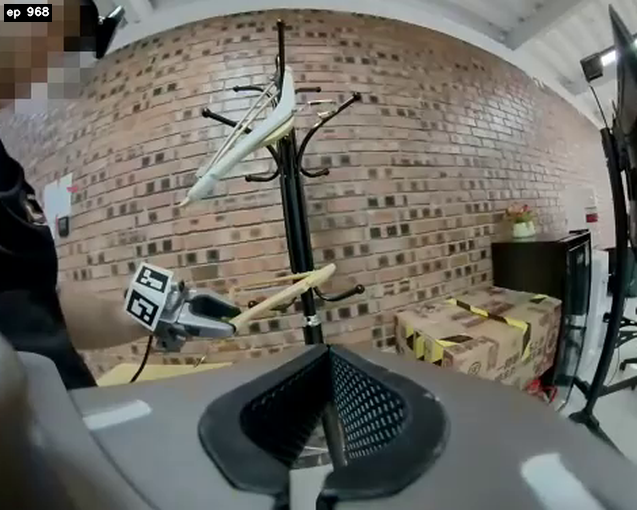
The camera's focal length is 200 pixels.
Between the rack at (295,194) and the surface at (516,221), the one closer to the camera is the rack at (295,194).
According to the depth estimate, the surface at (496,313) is 60.2 cm from the camera.
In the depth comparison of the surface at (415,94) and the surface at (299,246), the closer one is the surface at (299,246).
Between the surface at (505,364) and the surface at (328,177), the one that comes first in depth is the surface at (505,364).
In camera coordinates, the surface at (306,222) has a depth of 48.9 cm.
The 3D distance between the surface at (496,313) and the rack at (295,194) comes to 81.8 cm.
